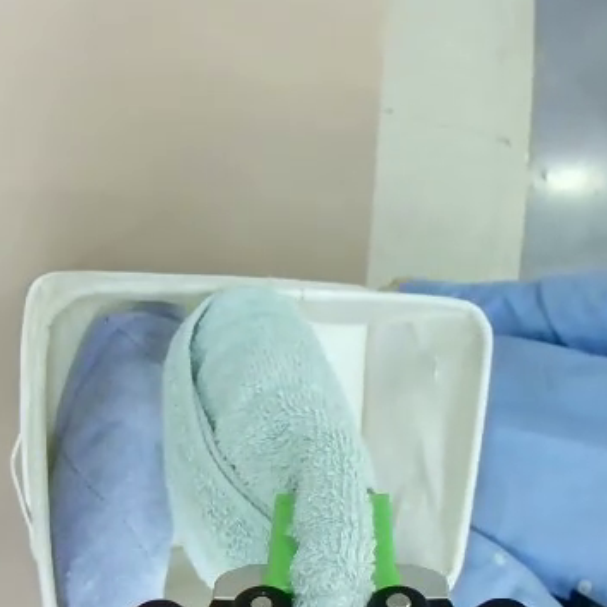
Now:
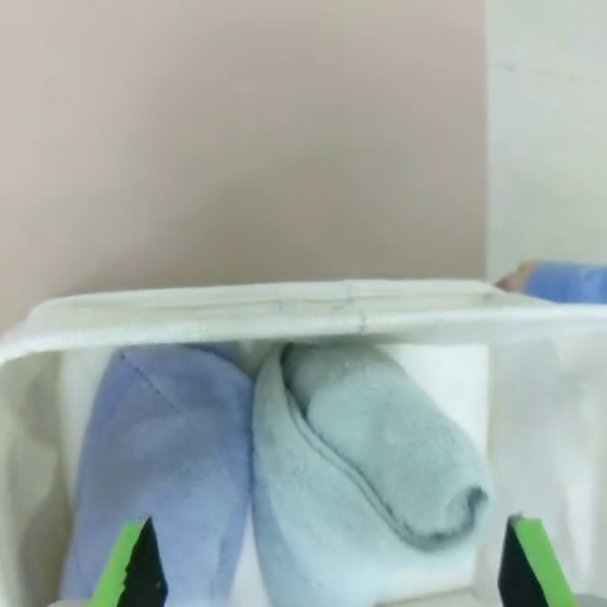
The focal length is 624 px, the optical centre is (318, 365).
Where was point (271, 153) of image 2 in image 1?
[221, 175]
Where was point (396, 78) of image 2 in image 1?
[316, 126]
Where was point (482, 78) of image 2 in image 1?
[379, 130]
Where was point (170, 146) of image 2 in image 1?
[148, 161]
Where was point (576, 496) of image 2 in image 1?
[436, 440]
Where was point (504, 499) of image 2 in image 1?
[374, 445]
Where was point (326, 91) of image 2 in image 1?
[265, 132]
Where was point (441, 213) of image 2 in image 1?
[339, 230]
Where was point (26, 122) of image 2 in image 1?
[39, 128]
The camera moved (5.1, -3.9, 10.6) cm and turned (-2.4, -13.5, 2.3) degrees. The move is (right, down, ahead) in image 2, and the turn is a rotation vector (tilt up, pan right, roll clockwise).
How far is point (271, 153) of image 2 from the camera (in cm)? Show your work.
In image 1: (221, 175)
Lens distortion: too large to triangulate
Depth by eye ≈ 32.2 cm
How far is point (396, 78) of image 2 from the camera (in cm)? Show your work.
In image 1: (316, 126)
Lens distortion: too large to triangulate
Depth by eye ≈ 32.9 cm
